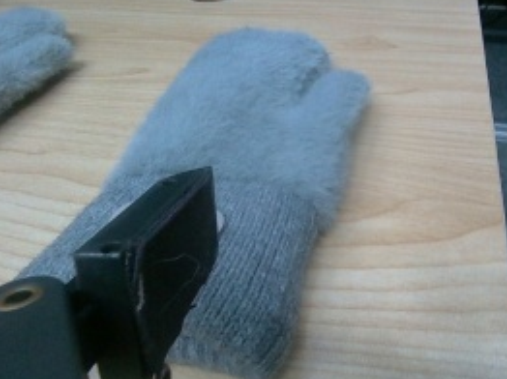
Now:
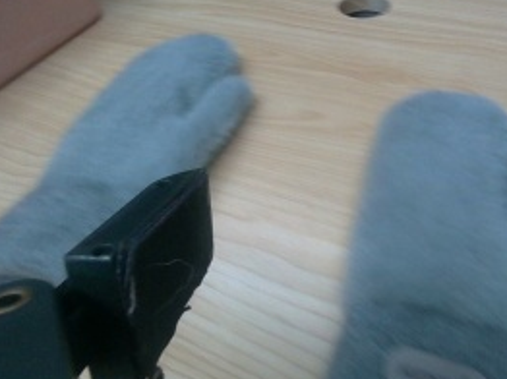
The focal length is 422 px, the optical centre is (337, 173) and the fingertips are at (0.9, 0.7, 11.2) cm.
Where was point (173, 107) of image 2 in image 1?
out of view
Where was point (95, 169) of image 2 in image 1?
out of view
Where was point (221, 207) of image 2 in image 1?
[12, 147]
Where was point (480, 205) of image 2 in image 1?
[265, 95]
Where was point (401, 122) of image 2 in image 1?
[209, 49]
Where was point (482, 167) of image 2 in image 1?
[276, 72]
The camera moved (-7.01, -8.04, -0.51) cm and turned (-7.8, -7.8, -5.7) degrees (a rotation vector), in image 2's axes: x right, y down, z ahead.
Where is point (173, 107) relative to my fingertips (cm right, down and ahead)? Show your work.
In image 1: out of view, so can't triangulate
Estimated depth ≈ 26.2 cm
Right of the camera = (x - centre x) × depth / focal length = (173 - 337) × 26.2 / 422 = -10.2 cm
Down from the camera = (y - centre y) × depth / focal length = (107 - 173) × 26.2 / 422 = -4.1 cm
Offset = (right, down, depth) - fingertips = (-10.2, -4.1, 26.2) - (0.9, 0.7, 11.2) = (-11.1, -4.8, 15.0) cm
Would closing now pinch that exact spot? no
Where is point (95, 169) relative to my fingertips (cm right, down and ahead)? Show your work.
In image 1: out of view, so can't triangulate
Estimated depth ≈ 22.9 cm
Right of the camera = (x - centre x) × depth / focal length = (95 - 337) × 22.9 / 422 = -13.1 cm
Down from the camera = (y - centre y) × depth / focal length = (169 - 173) × 22.9 / 422 = -0.2 cm
Offset = (right, down, depth) - fingertips = (-13.1, -0.2, 22.9) - (0.9, 0.7, 11.2) = (-14.0, -0.9, 11.7) cm
Would closing now pinch that exact spot? no
